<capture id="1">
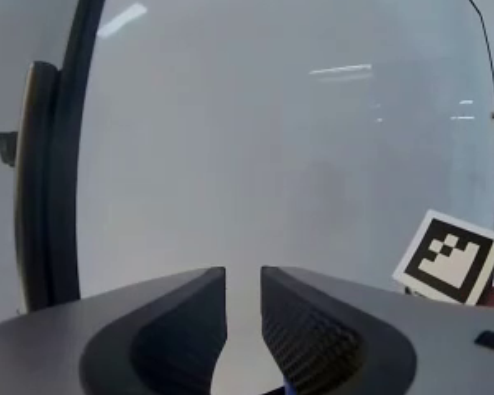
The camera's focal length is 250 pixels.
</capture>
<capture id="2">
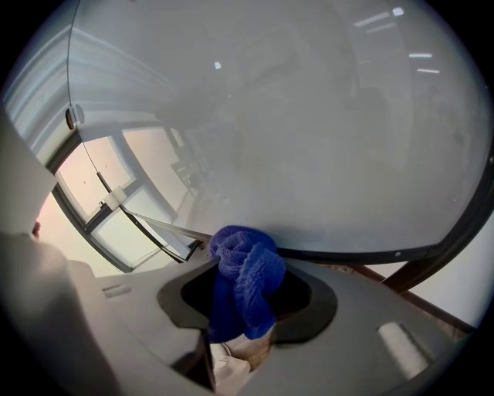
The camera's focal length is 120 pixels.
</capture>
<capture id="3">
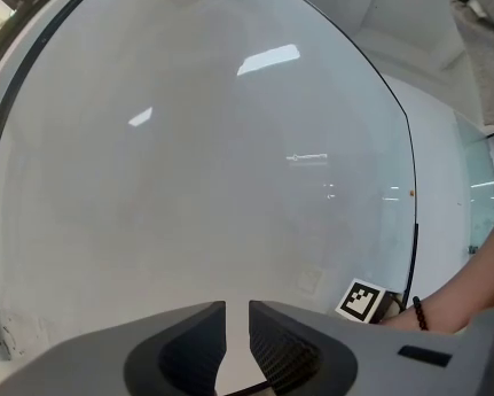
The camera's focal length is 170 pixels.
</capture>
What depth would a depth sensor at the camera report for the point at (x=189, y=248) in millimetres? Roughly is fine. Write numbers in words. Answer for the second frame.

One thousand two hundred thirteen millimetres

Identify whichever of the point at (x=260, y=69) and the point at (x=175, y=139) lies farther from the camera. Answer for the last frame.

The point at (x=260, y=69)

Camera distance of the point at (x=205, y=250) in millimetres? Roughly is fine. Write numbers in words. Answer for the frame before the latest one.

One thousand two hundred forty-seven millimetres

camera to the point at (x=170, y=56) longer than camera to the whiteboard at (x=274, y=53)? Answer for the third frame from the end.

No

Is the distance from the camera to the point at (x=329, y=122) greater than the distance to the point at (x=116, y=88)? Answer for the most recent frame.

Yes

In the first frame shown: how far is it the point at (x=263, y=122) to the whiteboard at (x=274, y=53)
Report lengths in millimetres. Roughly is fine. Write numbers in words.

Seventy-one millimetres

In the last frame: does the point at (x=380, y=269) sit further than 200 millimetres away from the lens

Yes

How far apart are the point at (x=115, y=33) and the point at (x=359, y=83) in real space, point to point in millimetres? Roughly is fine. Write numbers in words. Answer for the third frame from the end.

Two hundred seventy-two millimetres

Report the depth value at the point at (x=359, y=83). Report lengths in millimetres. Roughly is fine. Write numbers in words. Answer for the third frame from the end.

Two hundred sixty-nine millimetres

